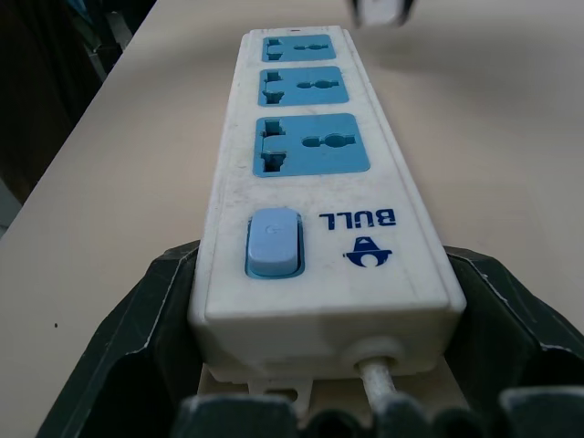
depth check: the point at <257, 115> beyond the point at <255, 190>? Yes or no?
Yes
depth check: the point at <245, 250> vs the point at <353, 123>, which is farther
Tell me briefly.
The point at <353, 123> is deeper.
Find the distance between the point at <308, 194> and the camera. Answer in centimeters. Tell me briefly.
Around 9 centimeters.
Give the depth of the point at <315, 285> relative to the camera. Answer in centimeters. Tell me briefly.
7 centimeters, roughly.
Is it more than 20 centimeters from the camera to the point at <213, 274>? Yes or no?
No
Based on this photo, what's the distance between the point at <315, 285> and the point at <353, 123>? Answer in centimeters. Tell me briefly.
Roughly 6 centimeters in a straight line.
